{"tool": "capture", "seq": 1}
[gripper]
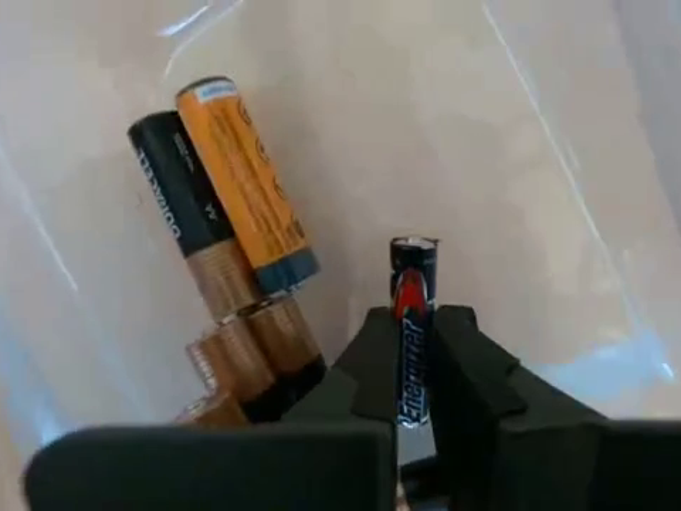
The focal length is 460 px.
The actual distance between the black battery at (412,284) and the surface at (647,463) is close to 64 mm.
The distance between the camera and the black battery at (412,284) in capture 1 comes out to 98 mm.
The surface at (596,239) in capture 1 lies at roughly 142 mm from the camera.
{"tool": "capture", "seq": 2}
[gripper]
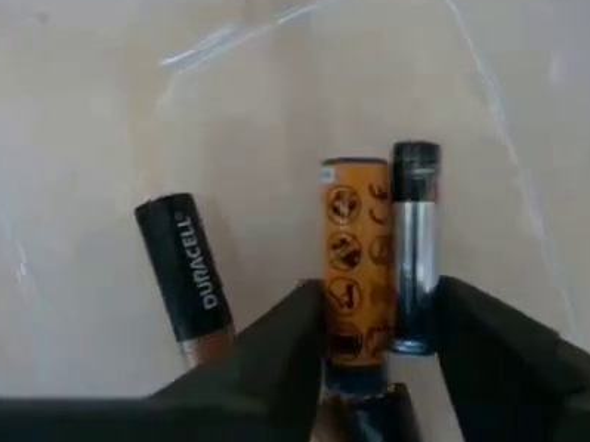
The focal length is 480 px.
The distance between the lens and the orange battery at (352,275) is 95 mm.
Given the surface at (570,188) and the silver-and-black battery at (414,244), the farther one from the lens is the surface at (570,188).
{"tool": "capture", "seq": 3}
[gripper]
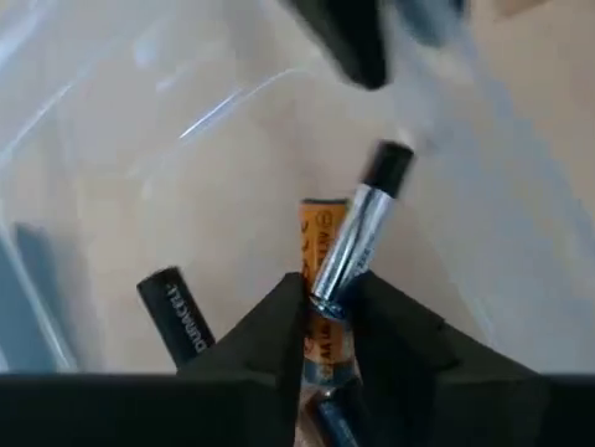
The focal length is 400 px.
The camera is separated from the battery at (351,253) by 92 mm.
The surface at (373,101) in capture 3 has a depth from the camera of 141 mm.
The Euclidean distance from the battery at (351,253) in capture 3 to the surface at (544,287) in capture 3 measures 66 mm.
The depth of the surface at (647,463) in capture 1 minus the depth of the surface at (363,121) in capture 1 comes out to -104 mm.
